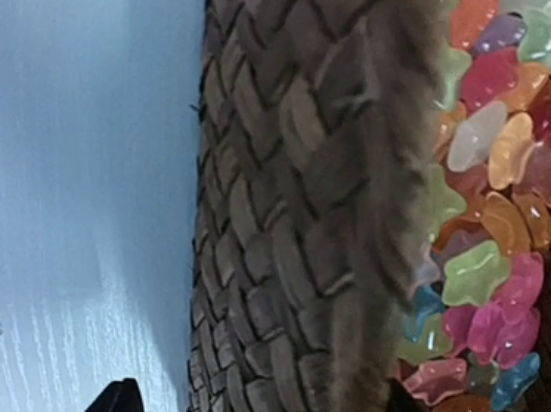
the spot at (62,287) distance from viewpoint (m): 0.110
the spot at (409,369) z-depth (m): 0.139
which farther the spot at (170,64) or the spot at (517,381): spot at (517,381)
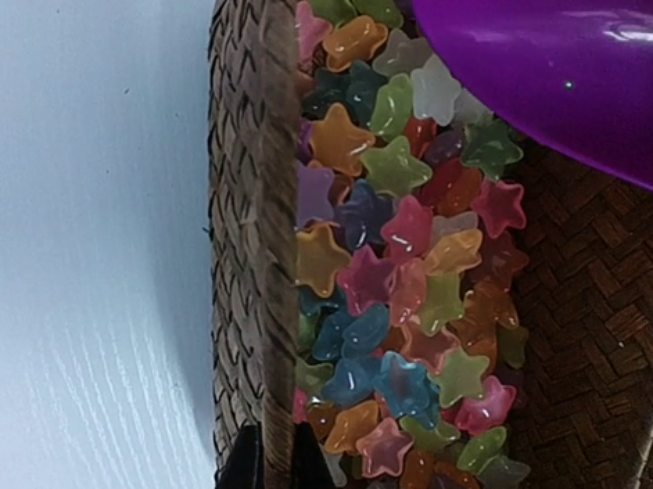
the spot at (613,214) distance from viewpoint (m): 0.125
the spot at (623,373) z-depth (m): 0.122
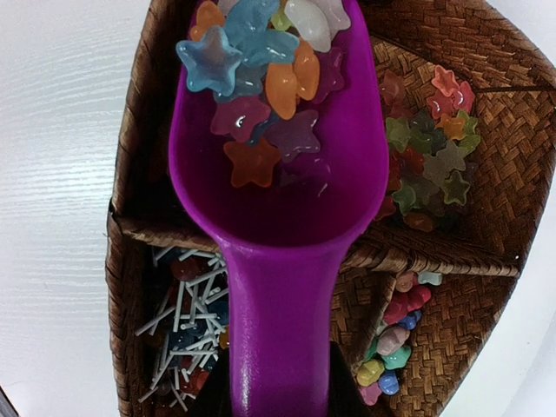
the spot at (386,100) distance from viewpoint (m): 0.151
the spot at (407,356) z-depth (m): 0.186
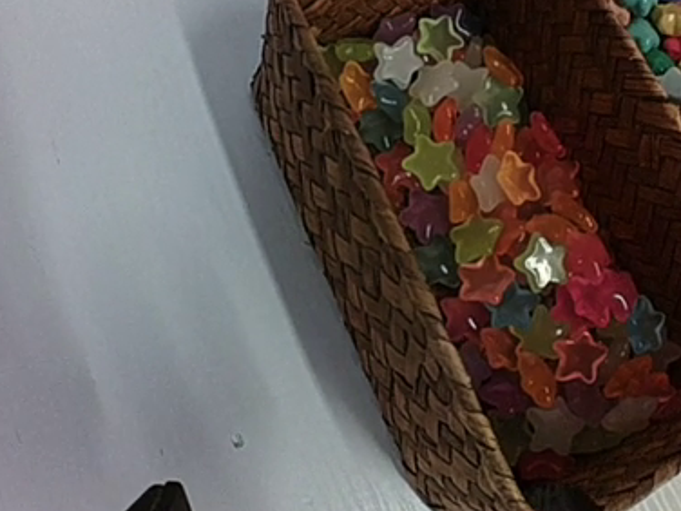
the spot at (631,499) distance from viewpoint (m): 0.136
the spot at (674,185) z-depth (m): 0.185
